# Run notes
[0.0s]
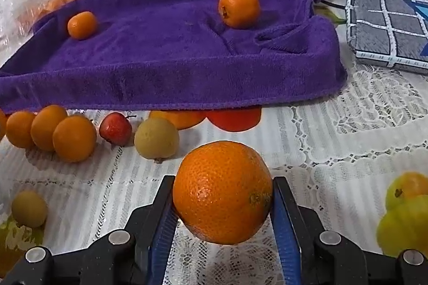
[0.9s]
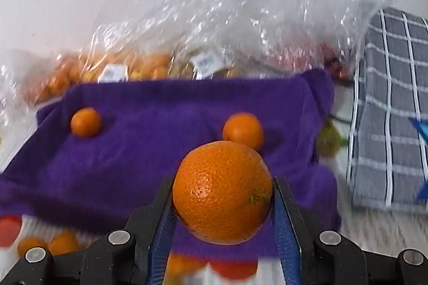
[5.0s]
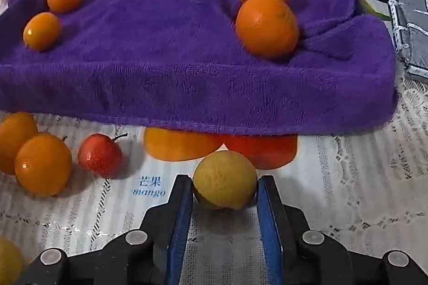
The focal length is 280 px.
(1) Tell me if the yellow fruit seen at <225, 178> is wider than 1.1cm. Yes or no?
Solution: yes
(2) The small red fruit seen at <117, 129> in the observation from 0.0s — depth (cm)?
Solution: 17.9
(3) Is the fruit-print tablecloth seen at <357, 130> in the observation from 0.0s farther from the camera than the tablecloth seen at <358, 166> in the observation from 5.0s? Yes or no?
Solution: yes
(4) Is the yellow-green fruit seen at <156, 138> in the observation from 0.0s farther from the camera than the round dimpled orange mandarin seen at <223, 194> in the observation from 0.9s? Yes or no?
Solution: yes
